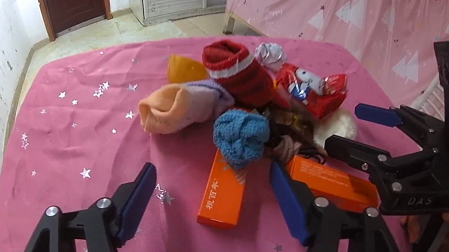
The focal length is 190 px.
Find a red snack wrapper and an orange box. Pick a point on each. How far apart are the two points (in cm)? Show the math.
Red snack wrapper: at (322, 95), depth ≈ 14.4 cm
Orange box: at (222, 201), depth ≈ 10.5 cm
Difference in the image plane ≈ 11.1 cm
Depth difference = 14.4 - 10.5 = 3.9 cm
Total distance = √(difference in the image plane² + depth difference²) = √(11.1² + 3.9²) = 11.8 cm
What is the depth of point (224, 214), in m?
0.10
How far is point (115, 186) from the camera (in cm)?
12.3
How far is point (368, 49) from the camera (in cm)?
80.9
